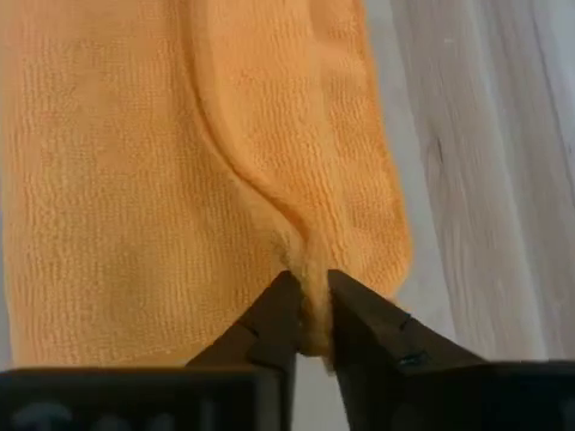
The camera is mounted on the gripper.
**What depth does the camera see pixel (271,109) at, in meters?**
0.132

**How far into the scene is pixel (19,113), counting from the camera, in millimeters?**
126

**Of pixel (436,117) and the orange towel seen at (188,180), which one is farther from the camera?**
pixel (436,117)

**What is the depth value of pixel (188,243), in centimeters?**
13.0

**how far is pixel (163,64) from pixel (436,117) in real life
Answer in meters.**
0.120

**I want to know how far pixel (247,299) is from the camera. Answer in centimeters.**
12.8

